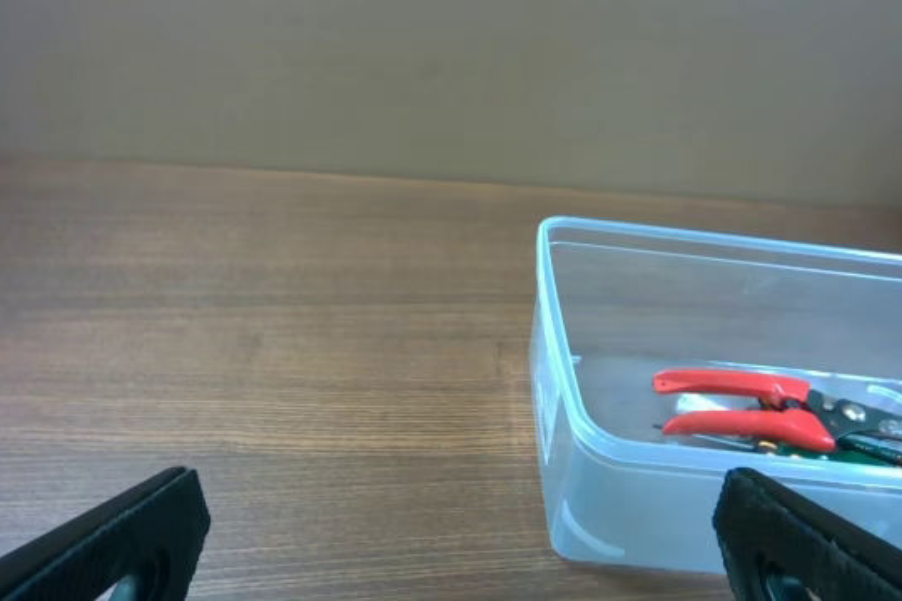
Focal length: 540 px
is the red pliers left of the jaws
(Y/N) N
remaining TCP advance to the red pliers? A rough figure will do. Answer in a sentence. Counting only the direction the gripper points, the red pliers are ahead of the jaw tips by 18 cm.
